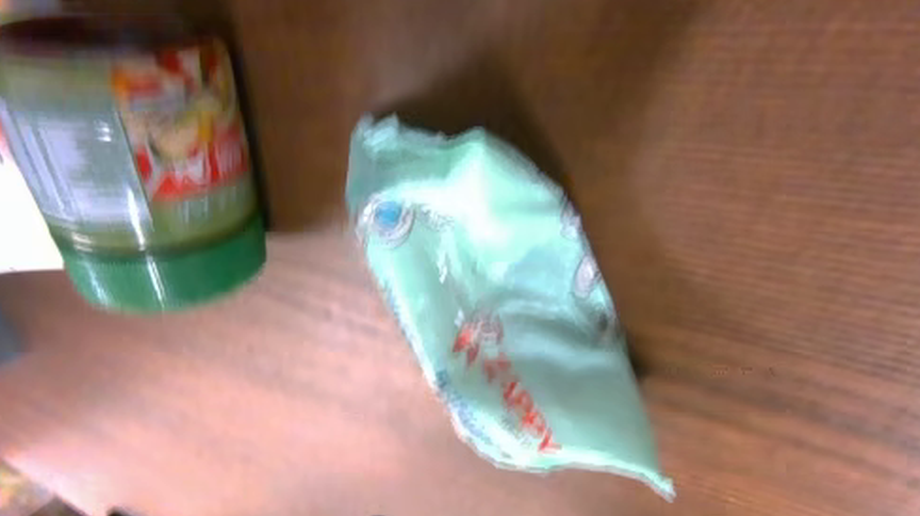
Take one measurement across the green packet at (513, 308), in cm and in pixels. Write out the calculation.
Actual size ≈ 5.5 cm
Endpoints: (415, 353), (598, 271)
Size in pixels = √((598 − 415)² + (353 − 271)²) = 201 px
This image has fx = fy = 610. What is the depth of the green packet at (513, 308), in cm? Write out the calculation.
Distance from the camera = focal length × actual size ÷ size in pixels = 610 × 5.5 ÷ 201 = 16.7 cm
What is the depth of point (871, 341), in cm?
14.6
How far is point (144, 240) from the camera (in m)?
0.196
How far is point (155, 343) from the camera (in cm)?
36.9
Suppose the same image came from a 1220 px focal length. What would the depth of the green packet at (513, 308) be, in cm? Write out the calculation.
Distance from the camera = focal length × actual size ÷ size in pixels = 1220 × 5.5 ÷ 201 = 33.4 cm
